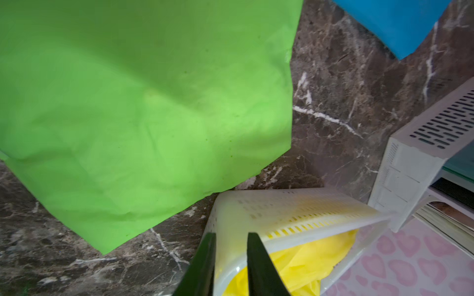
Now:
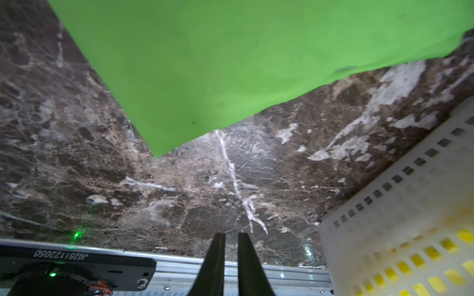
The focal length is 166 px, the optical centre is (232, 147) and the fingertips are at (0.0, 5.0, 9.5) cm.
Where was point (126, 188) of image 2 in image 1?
[74, 267]
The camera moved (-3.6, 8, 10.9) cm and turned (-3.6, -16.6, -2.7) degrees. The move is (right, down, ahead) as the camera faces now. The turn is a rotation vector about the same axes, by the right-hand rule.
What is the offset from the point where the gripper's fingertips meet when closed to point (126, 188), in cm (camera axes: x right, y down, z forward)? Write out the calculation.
Same point in image 1: (74, 267)
Lens distortion: small, but non-square pixels can throw off triangulation
Depth ~ 14.8 cm
Right of the camera ~ -9.5 cm
Down from the camera ~ 3.5 cm
From the fingertips = (right, down, depth) - fingertips = (-9.5, 3.5, 14.8) - (0.0, 5.0, 9.5) = (-9.5, -1.5, 5.3) cm
Would closing now pinch that exact spot? no
